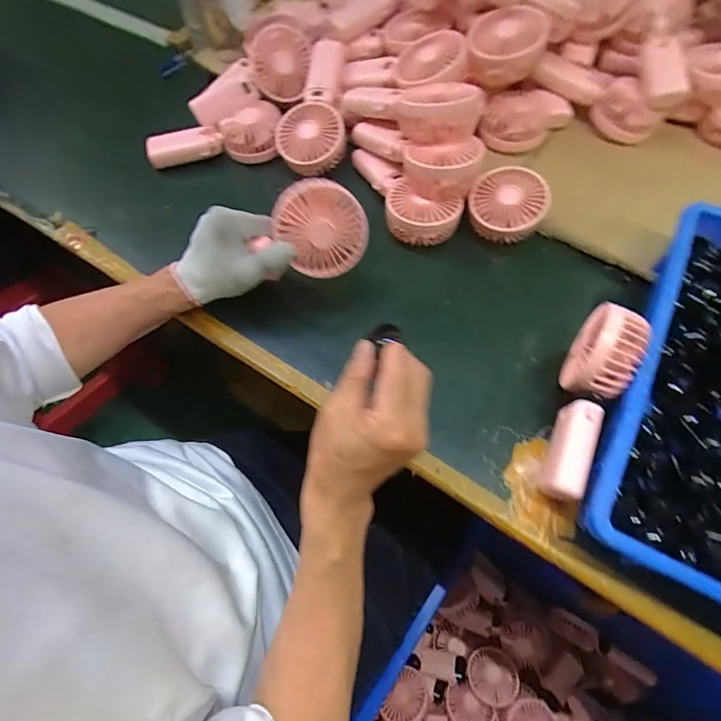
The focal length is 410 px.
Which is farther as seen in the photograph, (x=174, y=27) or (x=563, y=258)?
(x=174, y=27)

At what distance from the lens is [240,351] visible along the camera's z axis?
1.464ft

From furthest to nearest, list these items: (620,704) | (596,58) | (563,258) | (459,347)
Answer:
(620,704), (596,58), (563,258), (459,347)

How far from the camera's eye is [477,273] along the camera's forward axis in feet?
1.602

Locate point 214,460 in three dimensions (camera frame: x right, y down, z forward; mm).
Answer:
(-178, 122, 502)

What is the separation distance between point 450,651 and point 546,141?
0.900 meters

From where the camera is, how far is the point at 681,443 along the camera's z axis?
38.5 cm

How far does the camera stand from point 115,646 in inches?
8.76

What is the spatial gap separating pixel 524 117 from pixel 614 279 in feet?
0.846

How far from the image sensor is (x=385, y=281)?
49.7cm

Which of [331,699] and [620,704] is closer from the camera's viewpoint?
[331,699]

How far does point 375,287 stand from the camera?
1.627 feet

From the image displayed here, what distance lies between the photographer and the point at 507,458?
40.3 centimetres

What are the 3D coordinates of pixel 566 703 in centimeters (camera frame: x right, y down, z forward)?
(36.0, 60.0, 72.2)

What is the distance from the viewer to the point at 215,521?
412 mm

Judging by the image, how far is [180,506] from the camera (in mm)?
397

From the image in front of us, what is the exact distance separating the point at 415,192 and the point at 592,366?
0.931 feet

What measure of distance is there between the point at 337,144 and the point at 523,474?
0.455 meters

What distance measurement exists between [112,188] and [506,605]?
1076mm

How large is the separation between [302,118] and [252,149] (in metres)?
0.086

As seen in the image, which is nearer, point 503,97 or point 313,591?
point 313,591

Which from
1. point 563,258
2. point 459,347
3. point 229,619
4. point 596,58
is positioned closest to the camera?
point 229,619

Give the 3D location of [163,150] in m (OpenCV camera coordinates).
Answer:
(-0.262, -0.280, 0.550)
